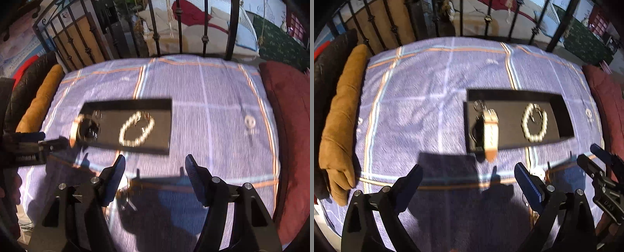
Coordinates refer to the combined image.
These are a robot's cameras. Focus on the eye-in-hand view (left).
distance camera to the tray at (128, 103) (centimeters) = 23
estimated 3D distance, the spot at (219, 59) to the tray at (128, 103) (centimeters) = 33
more distant of the spot at (189, 71) / the spot at (163, 34) = spot at (163, 34)
depth to the spot at (148, 71) (centimeters) = 31
front-most of the spot at (116, 45), the spot at (240, 73) = spot at (240, 73)
greater camera distance (the spot at (159, 180), the spot at (219, 59)) = spot at (219, 59)
